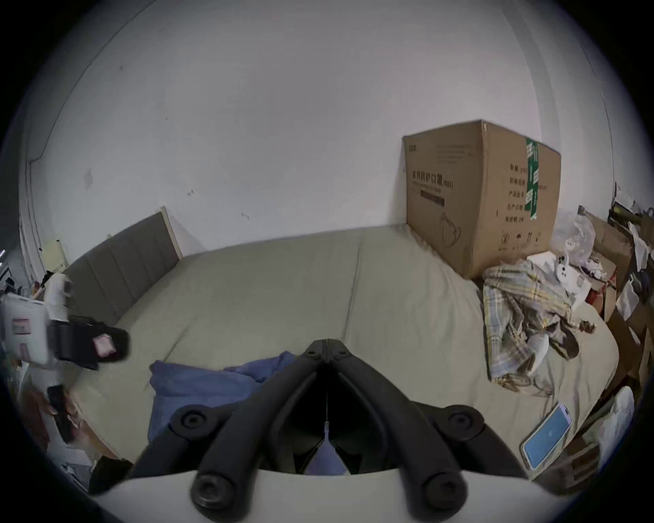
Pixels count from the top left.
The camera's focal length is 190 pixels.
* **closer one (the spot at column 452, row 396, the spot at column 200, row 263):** spot at column 452, row 396
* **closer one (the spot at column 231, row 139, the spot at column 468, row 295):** spot at column 468, row 295
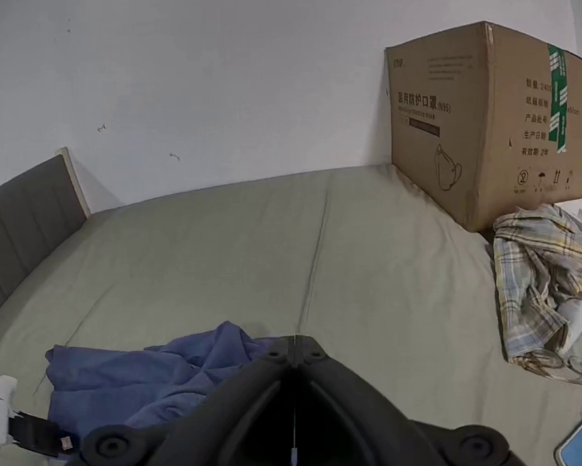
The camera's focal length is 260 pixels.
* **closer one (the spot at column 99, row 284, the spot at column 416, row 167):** spot at column 99, row 284
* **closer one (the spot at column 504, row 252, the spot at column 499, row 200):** spot at column 504, row 252
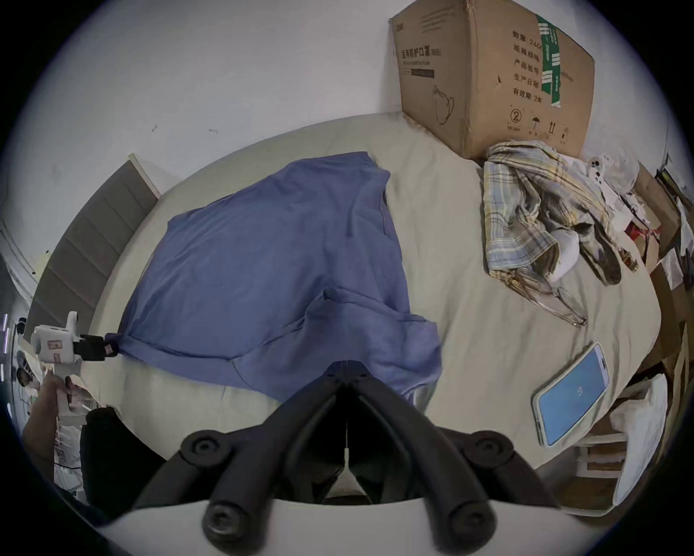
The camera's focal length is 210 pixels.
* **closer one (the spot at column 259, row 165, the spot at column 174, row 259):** spot at column 174, row 259
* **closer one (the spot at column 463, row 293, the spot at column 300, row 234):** spot at column 463, row 293
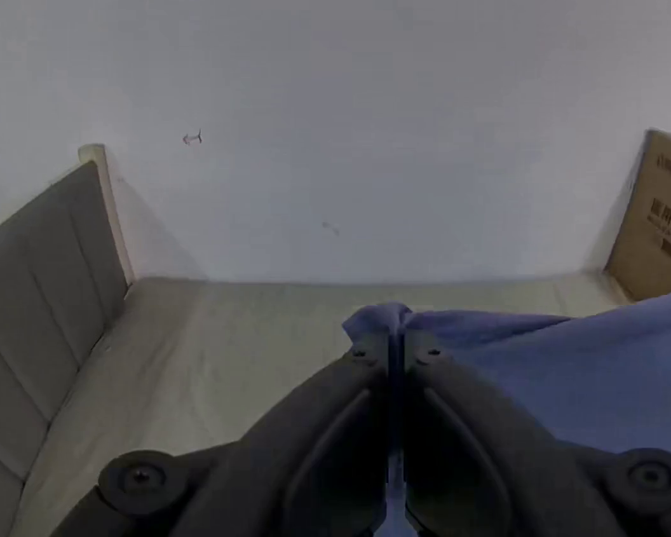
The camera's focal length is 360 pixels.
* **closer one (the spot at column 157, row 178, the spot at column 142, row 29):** spot at column 142, row 29
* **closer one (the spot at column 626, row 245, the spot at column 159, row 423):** spot at column 159, row 423
